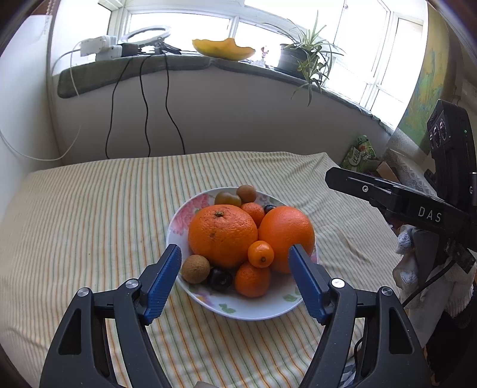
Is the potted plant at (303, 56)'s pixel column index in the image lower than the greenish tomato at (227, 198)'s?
No

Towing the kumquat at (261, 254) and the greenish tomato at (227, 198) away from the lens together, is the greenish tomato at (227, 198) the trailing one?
No

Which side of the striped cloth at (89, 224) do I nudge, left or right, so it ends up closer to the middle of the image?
Left

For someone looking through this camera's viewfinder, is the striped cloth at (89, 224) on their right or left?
Left

